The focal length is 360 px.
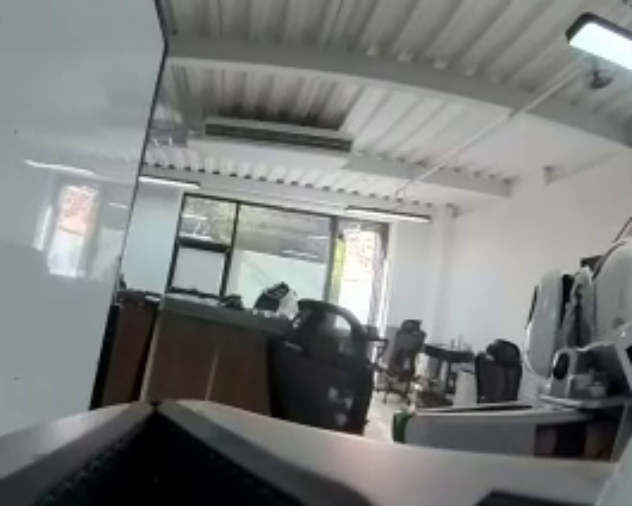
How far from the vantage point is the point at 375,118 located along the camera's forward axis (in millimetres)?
3434

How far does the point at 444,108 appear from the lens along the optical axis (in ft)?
10.47

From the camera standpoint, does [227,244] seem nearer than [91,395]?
No

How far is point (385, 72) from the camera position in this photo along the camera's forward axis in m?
2.50

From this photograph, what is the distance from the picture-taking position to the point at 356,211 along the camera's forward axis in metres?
4.81

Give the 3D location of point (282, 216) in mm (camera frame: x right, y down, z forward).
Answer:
(-405, -464, 4611)

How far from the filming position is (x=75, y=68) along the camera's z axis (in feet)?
0.95

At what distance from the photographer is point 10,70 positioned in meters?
0.18

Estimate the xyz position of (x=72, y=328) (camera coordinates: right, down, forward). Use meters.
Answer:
(-0.327, 0.116, 0.419)

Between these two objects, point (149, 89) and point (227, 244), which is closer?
point (149, 89)

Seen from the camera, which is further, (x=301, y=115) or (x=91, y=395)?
(x=301, y=115)

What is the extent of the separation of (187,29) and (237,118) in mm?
1341

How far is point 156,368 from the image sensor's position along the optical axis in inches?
73.93

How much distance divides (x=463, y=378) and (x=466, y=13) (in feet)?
12.84

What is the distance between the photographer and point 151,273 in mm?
4070

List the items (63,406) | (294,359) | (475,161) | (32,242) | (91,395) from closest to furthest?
(32,242)
(63,406)
(91,395)
(294,359)
(475,161)

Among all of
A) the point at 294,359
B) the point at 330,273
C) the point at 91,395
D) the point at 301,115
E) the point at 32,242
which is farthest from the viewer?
the point at 330,273

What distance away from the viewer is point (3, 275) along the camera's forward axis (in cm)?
23.0

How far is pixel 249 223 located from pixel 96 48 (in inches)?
165.12

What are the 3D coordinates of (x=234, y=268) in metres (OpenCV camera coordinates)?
(-0.980, 0.202, 4.443)

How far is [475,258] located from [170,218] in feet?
13.23

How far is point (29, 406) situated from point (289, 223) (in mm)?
4355

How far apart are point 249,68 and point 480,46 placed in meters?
1.62
